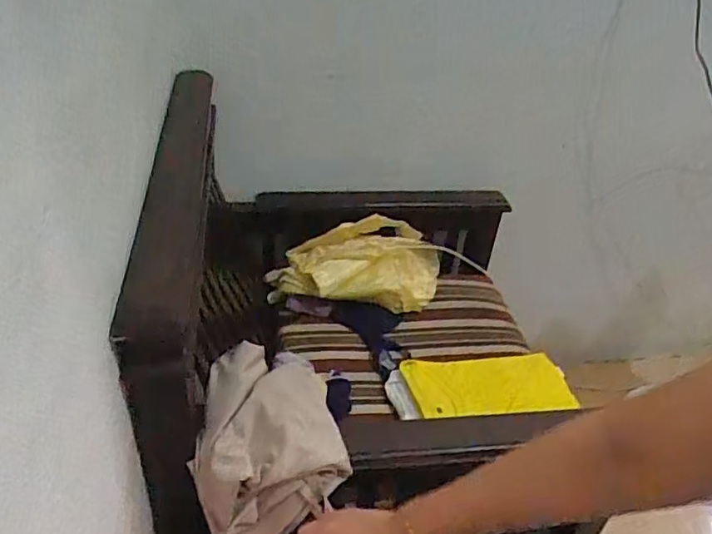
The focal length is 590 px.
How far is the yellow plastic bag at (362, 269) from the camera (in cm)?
115.9
